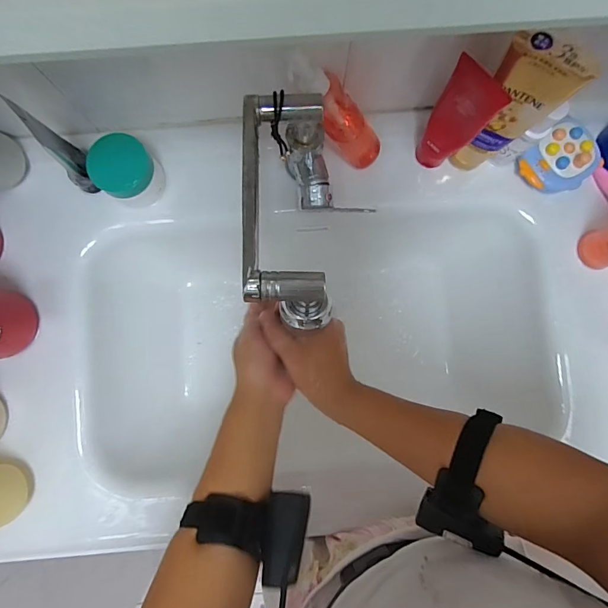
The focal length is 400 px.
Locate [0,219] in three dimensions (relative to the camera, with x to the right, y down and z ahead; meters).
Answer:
(-0.369, -0.103, 0.489)

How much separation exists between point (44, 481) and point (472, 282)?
60.1 cm

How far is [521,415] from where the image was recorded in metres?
0.515

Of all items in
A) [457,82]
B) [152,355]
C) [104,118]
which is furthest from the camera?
[152,355]

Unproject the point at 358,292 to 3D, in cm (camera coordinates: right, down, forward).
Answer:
(8.3, -1.8, 61.7)

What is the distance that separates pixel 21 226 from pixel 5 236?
24 mm

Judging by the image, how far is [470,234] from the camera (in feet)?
1.814

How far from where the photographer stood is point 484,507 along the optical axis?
0.304m

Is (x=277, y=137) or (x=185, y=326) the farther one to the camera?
(x=185, y=326)

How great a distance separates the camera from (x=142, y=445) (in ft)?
1.764

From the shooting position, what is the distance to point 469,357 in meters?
0.566

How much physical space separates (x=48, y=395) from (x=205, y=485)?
27.1 centimetres

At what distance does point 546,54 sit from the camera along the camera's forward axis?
0.325 m

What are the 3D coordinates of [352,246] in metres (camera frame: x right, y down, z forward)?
(0.073, -0.086, 0.602)

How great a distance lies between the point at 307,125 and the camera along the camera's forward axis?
1.261 ft

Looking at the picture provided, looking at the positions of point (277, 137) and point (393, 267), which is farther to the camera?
point (393, 267)

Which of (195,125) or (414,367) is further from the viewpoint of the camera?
(414,367)

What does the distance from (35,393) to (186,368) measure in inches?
7.23

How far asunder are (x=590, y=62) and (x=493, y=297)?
293mm

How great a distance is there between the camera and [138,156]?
445mm

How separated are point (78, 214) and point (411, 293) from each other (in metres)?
0.463

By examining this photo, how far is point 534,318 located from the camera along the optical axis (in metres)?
0.508

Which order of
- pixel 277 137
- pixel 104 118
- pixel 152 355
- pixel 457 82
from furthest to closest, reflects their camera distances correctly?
pixel 152 355 → pixel 104 118 → pixel 277 137 → pixel 457 82
